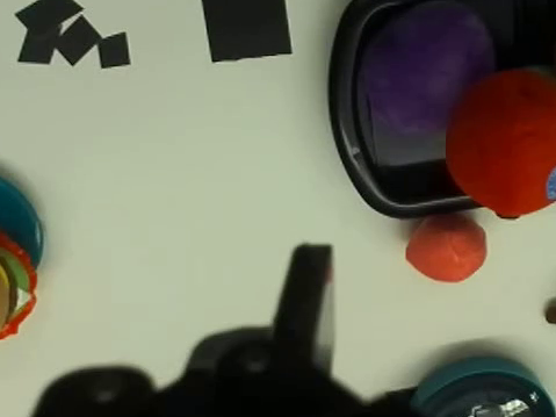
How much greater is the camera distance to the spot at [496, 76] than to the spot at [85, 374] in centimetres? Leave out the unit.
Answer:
35.1
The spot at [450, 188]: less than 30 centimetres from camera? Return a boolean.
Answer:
false
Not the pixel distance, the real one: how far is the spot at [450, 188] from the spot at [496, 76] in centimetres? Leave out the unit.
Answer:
10.4
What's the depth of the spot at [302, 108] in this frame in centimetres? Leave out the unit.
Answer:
54.6
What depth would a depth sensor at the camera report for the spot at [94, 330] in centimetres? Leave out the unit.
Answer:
61.6
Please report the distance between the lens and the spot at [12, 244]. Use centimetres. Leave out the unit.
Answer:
56.2
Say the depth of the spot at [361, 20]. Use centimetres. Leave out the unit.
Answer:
49.8
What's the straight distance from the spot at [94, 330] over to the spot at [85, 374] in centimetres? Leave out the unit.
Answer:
51.5
